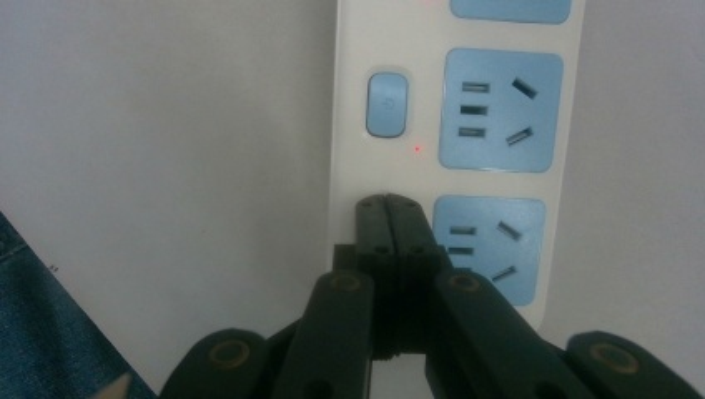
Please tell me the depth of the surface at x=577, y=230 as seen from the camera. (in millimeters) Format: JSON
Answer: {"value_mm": 142}
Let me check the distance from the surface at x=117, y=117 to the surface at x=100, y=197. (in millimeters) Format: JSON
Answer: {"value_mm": 30}
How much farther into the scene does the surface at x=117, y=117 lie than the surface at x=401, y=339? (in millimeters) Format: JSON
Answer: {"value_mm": 50}
